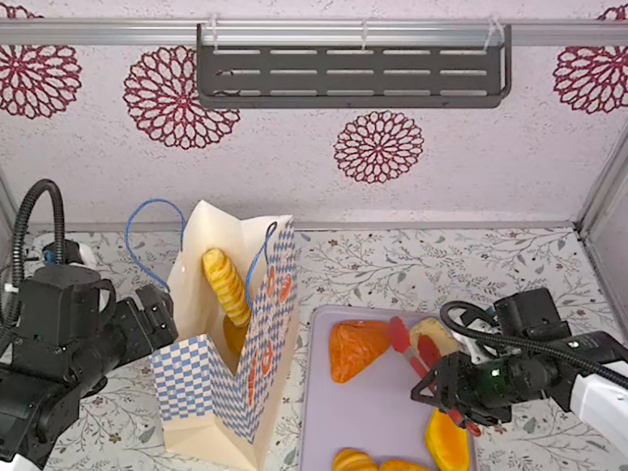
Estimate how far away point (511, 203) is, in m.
1.25
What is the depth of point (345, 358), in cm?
99.9
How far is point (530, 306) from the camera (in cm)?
67.7
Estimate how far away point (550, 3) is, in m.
0.94
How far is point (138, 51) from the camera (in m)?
0.99
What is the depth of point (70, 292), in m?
0.51
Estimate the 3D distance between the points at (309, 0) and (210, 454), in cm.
70.7
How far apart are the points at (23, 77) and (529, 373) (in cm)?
90.9
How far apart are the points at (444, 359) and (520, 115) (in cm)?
56.6
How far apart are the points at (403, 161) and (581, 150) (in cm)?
33.5
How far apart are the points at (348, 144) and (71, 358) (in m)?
0.77
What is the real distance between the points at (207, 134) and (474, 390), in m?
0.67
